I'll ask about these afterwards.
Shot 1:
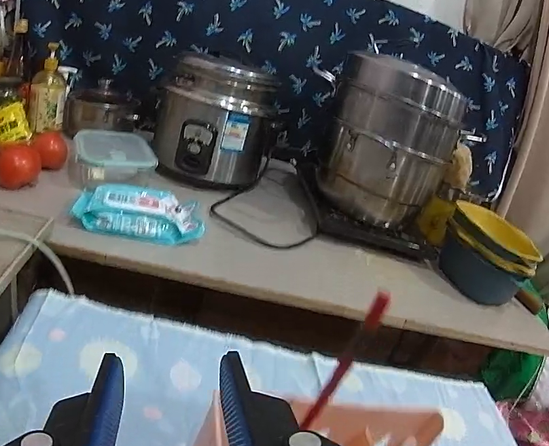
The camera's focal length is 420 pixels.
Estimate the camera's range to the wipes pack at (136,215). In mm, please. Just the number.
595
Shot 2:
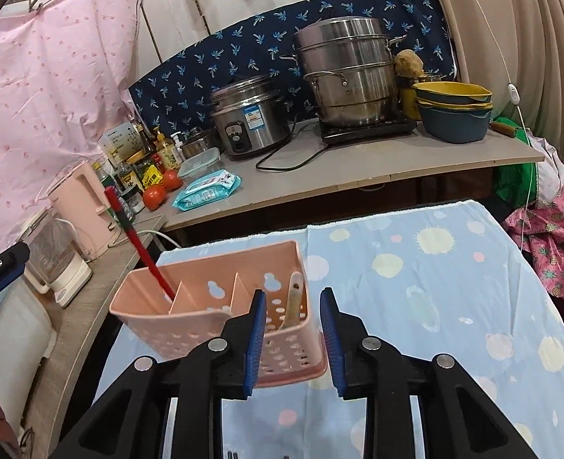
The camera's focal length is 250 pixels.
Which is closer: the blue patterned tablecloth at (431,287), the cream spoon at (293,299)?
cream spoon
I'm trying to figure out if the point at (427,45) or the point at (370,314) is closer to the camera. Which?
point at (370,314)
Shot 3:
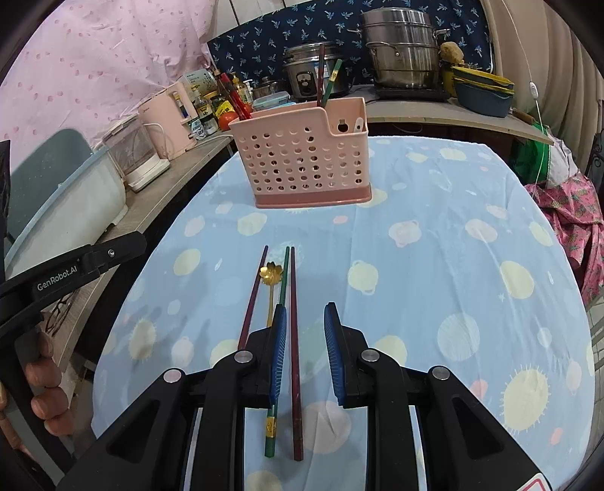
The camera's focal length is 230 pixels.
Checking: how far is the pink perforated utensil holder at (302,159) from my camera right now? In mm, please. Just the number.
299
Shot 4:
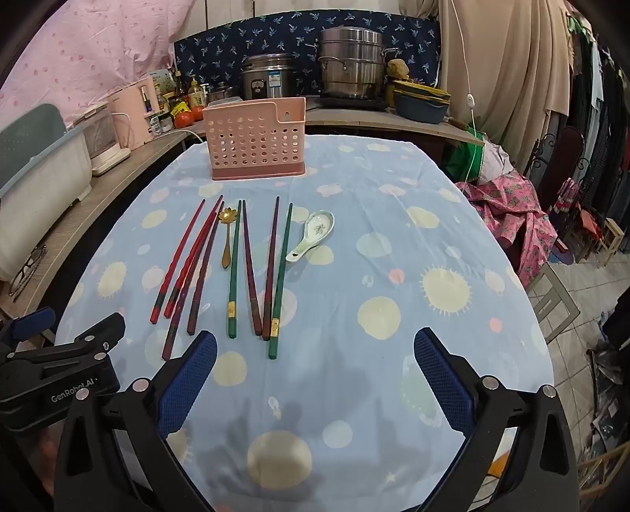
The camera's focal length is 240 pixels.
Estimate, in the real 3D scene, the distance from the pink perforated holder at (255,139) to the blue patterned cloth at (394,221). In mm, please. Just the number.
277
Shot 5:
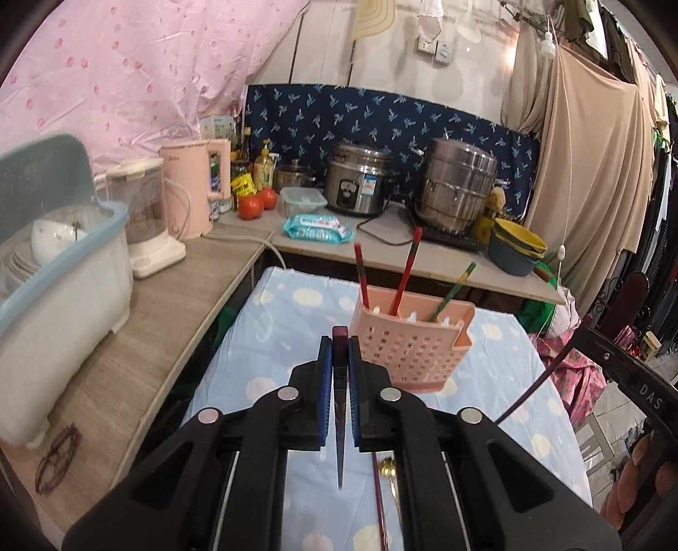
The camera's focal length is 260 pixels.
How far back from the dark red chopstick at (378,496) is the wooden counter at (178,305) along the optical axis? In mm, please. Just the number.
158
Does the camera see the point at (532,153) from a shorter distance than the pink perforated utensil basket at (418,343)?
no
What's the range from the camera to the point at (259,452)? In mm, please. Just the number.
48
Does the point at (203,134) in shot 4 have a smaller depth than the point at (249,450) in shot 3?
no
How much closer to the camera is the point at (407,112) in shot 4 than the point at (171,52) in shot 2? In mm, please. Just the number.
143
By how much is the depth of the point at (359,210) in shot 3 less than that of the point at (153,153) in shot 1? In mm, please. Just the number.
458
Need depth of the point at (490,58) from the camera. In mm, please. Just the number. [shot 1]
1039
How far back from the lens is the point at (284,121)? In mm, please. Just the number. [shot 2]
796
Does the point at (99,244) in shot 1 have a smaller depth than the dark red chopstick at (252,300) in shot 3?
no
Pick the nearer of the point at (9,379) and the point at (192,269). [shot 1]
point at (9,379)
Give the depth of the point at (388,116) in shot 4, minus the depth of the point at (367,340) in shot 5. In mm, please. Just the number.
448
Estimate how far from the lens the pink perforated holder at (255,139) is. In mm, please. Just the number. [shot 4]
384
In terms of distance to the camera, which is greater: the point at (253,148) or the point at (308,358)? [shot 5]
point at (253,148)
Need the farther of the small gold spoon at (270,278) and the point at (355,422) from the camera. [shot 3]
small gold spoon at (270,278)
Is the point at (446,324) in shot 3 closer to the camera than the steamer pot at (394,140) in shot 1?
yes
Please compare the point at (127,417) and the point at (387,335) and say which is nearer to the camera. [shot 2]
point at (127,417)
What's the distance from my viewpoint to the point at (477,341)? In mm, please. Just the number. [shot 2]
190
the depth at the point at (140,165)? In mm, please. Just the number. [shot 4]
454
